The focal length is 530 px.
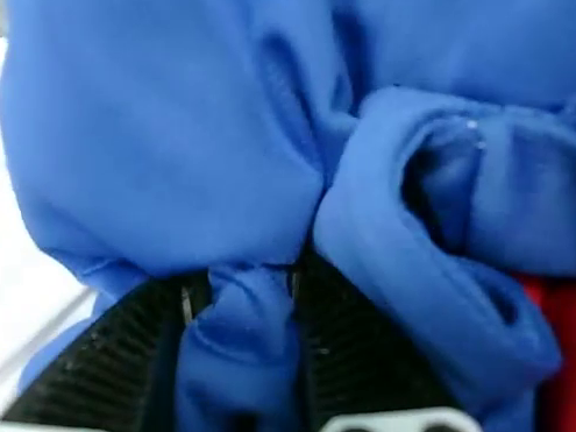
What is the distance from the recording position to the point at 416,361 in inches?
3.66

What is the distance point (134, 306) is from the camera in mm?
104

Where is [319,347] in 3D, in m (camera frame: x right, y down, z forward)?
(0.005, 0.023, 0.095)

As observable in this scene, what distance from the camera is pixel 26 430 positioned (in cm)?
7.4

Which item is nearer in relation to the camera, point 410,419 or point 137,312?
point 410,419

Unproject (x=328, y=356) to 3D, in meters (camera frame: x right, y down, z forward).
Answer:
(0.007, 0.024, 0.093)

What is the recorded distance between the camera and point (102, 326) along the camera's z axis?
0.322 feet

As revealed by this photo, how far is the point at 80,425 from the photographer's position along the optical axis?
0.080m

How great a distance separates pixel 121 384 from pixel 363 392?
0.129ft

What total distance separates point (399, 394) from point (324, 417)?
1.3 centimetres

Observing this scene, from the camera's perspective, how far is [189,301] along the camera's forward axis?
0.366 feet

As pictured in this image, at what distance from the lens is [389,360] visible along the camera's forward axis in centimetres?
9.2

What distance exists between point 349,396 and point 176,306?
0.041 metres

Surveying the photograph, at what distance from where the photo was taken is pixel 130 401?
85 millimetres
